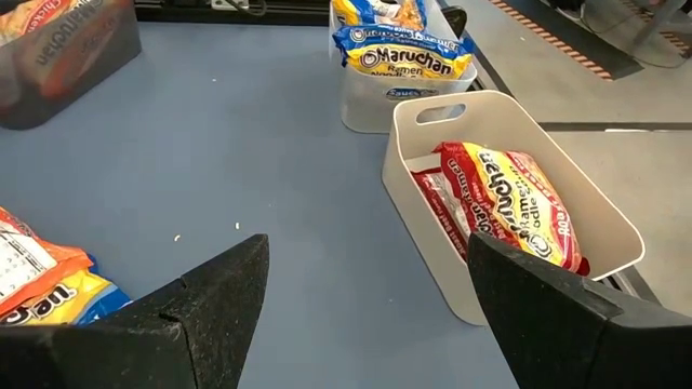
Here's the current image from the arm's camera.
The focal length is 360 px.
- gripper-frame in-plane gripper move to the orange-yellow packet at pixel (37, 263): 8in to the left, 3in down
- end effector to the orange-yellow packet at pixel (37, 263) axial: 4in
